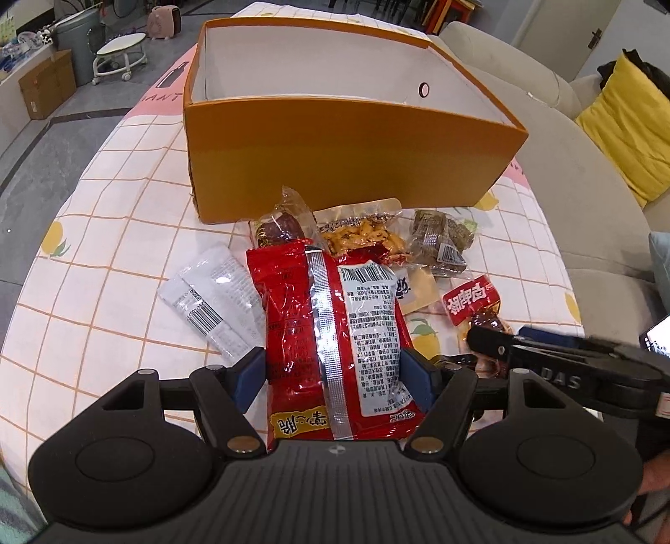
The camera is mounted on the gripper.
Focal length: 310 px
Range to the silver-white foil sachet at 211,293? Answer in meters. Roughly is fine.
about 0.21 m

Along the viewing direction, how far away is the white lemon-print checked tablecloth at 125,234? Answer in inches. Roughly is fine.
about 8 in

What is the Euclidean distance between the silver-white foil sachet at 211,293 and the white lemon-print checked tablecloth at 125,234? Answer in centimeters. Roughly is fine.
about 10 cm

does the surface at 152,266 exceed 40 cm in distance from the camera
no

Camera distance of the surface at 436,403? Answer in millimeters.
about 78 mm

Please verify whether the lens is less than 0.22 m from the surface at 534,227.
no

